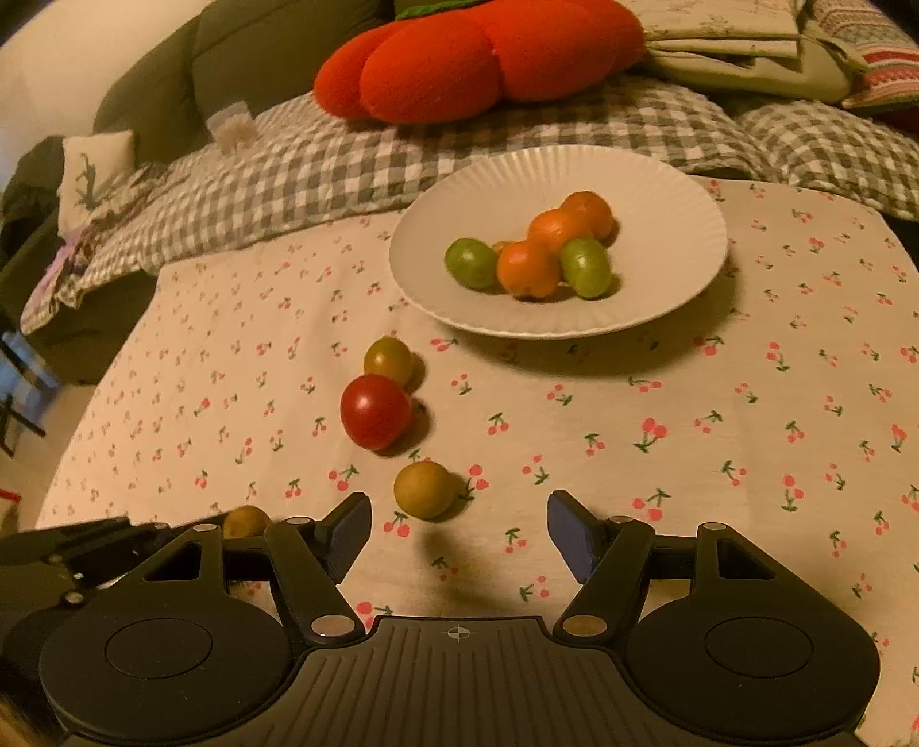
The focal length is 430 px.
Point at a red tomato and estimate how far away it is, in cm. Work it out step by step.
Pixel: (374, 405)
Edge pixels: (347, 385), (398, 436)
Span in the image = √((398 − 347)² + (436 − 385)²) = 72 px
Real span ≈ 3.7 cm
Distance = focal length × real span / span in the image = 430 × 3.7 / 72 = 22.1 cm
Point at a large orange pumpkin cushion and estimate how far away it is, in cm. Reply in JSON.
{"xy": [448, 66], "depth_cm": 27.3}
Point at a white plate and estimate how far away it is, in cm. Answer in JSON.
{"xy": [668, 253], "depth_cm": 22.6}
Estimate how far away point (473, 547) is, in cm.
18.0
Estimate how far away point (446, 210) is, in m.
0.291
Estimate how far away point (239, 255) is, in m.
0.416
